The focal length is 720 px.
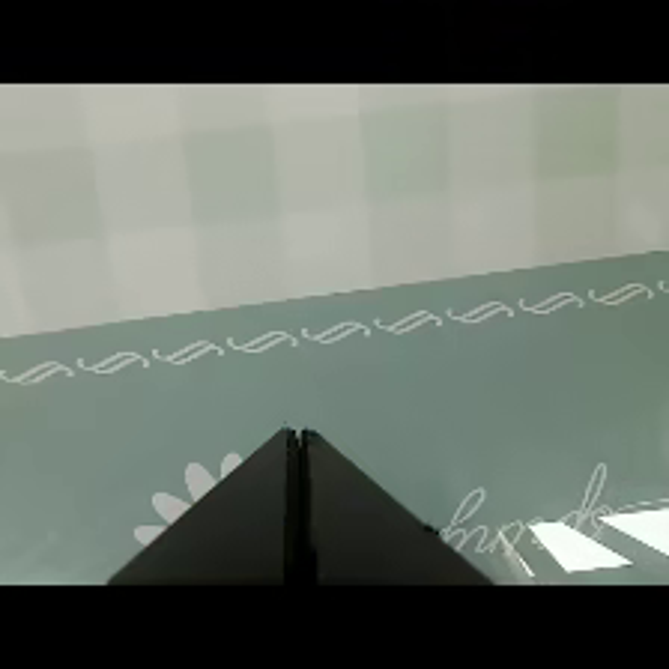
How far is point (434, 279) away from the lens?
33.8 cm

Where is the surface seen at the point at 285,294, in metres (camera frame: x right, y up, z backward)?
(-0.012, 0.024, -0.333)

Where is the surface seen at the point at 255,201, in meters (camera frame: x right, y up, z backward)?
(-0.025, 0.065, -0.321)

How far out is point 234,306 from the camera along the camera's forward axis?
1.090 ft

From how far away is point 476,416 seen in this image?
0.36 metres

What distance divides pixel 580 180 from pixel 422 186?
75 millimetres

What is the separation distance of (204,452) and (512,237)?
0.586 feet

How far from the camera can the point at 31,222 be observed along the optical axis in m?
0.32

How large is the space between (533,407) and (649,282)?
0.08 m

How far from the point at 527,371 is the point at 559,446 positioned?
0.146ft

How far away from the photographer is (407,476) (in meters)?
0.36

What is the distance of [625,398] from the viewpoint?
0.36 meters

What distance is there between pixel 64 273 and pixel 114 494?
0.11 metres

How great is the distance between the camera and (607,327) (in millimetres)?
352

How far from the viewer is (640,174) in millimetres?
335

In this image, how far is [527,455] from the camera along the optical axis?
363mm

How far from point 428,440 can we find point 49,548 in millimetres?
194

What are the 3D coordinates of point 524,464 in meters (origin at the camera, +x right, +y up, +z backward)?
(0.108, -0.060, -0.365)
